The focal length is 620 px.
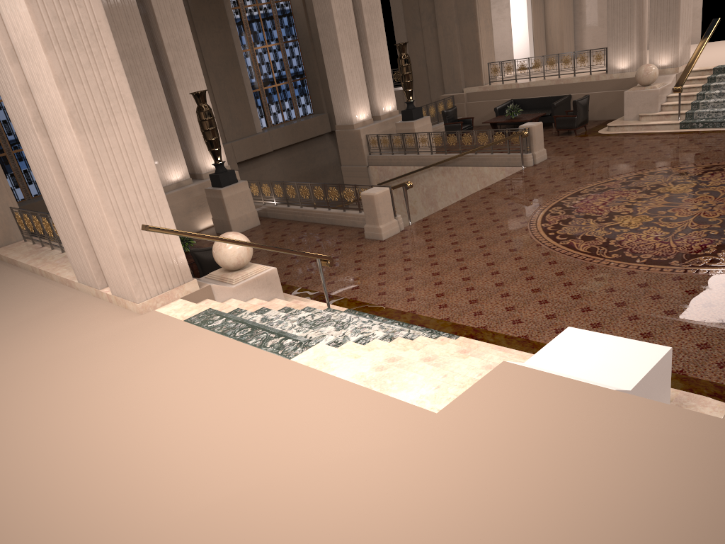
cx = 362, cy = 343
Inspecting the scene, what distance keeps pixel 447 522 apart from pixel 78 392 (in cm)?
363

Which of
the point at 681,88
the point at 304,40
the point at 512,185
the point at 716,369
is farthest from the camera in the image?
the point at 304,40

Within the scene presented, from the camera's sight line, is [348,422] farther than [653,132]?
No

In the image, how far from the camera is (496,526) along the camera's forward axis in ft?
10.1

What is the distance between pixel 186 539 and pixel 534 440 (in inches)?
80.4

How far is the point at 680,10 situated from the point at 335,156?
45.5ft

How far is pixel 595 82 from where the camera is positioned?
1626 cm

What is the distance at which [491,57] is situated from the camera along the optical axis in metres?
18.9

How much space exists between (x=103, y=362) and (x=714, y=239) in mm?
7566

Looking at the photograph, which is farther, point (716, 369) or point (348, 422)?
point (716, 369)

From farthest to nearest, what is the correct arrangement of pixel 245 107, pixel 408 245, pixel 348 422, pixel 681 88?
1. pixel 245 107
2. pixel 681 88
3. pixel 408 245
4. pixel 348 422

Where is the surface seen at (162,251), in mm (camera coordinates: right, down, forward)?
(-2186, -1003, 6818)

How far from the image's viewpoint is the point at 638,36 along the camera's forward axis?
602 inches

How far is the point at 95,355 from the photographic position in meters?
6.02

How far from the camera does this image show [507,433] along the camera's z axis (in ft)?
12.2

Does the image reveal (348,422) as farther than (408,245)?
No

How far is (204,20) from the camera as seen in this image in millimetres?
20110

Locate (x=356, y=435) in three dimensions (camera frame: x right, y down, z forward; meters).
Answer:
(-0.04, 0.59, 4.00)

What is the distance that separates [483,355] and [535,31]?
1960cm

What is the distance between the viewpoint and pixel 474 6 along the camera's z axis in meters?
18.0

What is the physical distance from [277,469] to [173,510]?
0.65 meters

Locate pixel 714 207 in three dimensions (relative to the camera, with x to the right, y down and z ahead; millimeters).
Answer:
(5199, -2017, 9226)

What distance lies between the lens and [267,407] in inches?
178
